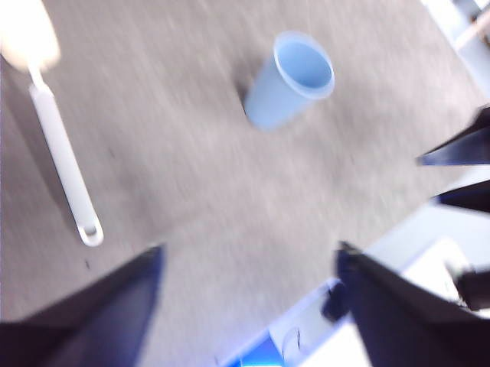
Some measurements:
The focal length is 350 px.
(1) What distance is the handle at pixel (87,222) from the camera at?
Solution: roughly 334 mm
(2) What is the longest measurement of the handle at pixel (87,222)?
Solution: roughly 172 mm
